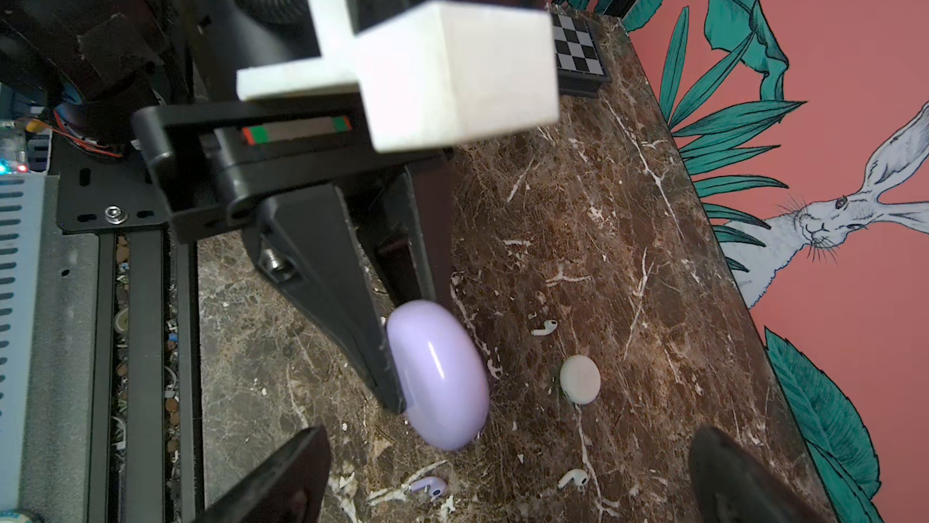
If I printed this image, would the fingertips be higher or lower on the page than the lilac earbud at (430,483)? higher
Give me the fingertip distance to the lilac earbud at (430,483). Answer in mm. approximately 291 mm
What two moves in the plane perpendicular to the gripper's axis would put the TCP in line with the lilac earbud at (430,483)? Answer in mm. 67 mm to the left and 246 mm down
